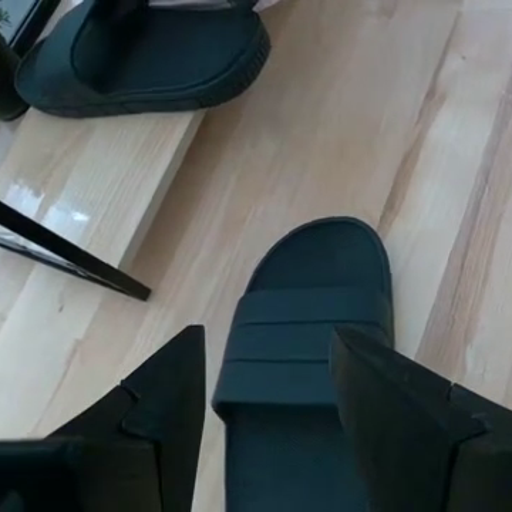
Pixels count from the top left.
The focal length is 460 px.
tool-frame move to the black slide at <132, 57>: Left 0.084 m, up 0.082 m, forward 0.298 m.
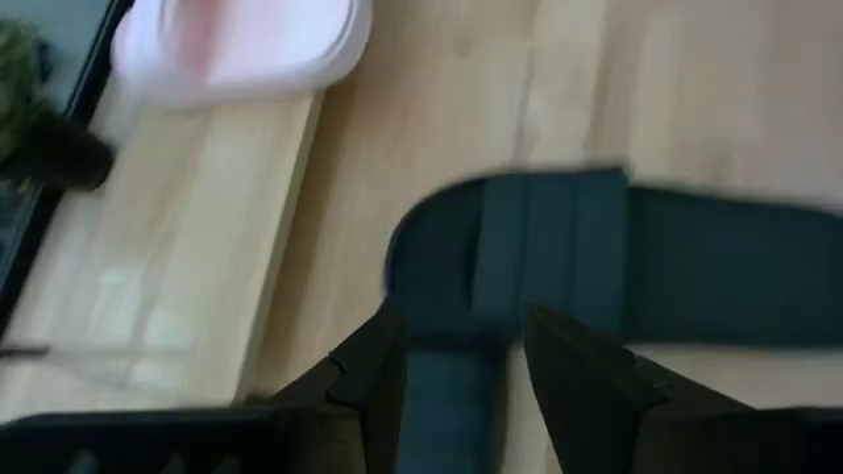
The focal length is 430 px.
tool-frame move to the pink slide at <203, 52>: Left 0.182 m, up 0.081 m, forward 0.258 m.
